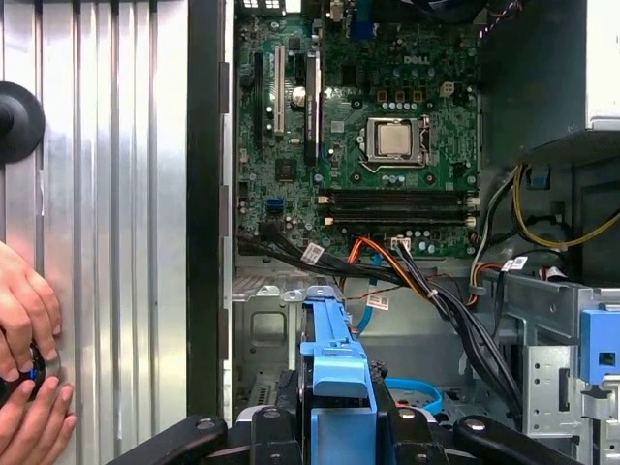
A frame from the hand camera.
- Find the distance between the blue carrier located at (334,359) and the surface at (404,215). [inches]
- That's roughly 10.6 inches.
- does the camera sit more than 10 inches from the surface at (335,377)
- nope
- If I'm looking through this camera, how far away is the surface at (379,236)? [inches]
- The camera is 14.9 inches from the surface at (379,236).
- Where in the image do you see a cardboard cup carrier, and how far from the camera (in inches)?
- I'd need a view that shows the cardboard cup carrier, and this one doesn't.
